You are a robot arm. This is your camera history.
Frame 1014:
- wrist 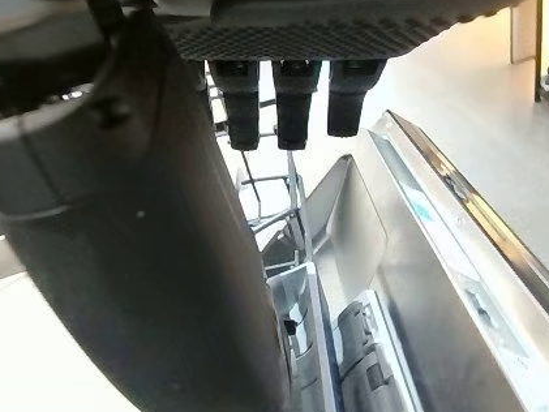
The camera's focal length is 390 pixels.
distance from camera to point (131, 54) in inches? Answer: Close to 2.0 in.
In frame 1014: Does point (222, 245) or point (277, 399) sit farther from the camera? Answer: Point (277, 399) is further.
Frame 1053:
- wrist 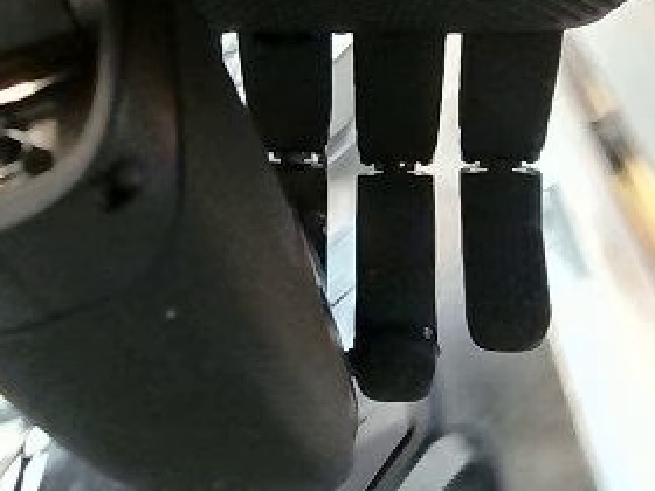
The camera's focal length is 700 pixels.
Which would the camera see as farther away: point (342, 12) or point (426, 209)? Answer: It would be point (426, 209).
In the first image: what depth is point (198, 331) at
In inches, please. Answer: Roughly 2.9 in from the viewpoint.
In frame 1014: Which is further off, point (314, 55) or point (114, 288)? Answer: It would be point (314, 55).
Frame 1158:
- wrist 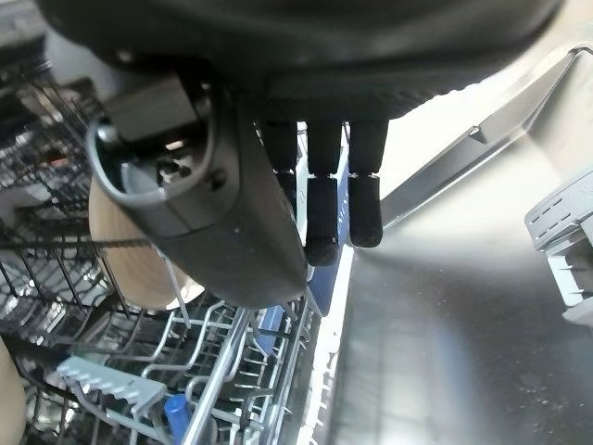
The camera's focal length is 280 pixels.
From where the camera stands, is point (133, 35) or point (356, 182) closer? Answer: The nearer one is point (133, 35).
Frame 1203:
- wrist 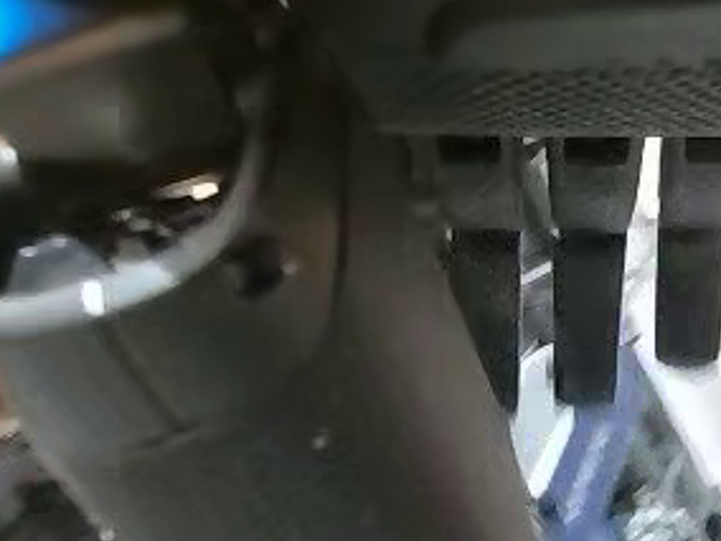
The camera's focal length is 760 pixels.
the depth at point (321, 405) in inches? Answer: About 2.3 in.
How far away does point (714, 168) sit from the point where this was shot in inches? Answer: That's 4.9 in.
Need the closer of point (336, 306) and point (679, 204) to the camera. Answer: point (336, 306)
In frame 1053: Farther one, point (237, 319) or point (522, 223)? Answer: Point (522, 223), it's more distant.
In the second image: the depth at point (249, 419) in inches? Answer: Maybe 2.7 in.
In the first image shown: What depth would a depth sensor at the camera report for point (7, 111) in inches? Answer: I'd estimate 2.2 in.
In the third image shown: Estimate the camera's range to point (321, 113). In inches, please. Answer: Somewhere near 3.1 in.
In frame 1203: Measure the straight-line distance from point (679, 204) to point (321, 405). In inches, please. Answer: About 3.9 in.
